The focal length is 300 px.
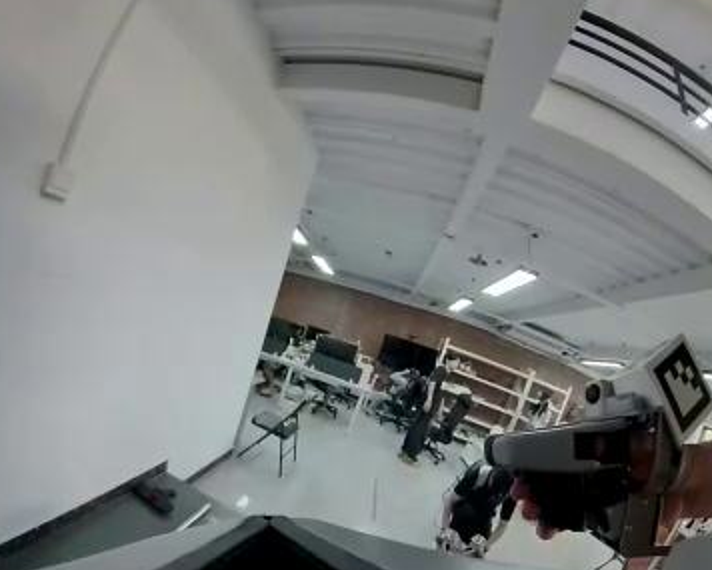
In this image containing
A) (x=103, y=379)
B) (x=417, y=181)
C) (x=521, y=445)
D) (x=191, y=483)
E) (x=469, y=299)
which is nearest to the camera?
(x=521, y=445)

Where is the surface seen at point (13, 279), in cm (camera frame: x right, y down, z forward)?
(-89.9, -9.0, 50.3)

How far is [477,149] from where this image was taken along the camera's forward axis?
227.3 cm

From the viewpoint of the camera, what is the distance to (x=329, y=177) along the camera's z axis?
3.32m

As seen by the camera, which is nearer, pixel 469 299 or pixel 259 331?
pixel 259 331

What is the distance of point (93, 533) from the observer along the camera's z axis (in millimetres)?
651

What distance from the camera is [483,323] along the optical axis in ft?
18.06

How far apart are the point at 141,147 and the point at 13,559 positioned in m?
1.65

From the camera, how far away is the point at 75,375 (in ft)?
2.37

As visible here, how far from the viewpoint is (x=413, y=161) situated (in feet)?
8.83

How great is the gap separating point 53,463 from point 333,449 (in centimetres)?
326.0

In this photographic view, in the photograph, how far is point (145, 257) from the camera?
1.03 m

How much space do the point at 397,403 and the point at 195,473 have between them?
4151mm

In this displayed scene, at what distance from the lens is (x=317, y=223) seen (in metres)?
4.72

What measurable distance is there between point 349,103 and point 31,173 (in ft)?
6.66

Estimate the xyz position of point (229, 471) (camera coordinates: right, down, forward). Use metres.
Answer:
(-1.017, 1.554, 2.051)

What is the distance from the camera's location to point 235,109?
1444mm

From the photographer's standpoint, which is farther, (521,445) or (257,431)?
(257,431)

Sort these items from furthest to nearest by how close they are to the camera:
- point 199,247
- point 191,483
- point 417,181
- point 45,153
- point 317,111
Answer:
1. point 417,181
2. point 317,111
3. point 191,483
4. point 199,247
5. point 45,153

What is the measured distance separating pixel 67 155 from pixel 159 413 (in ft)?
4.11

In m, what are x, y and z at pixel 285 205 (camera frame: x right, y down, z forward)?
(-0.516, -0.626, 2.324)

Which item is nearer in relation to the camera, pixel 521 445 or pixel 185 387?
pixel 521 445

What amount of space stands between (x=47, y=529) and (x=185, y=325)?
1162mm
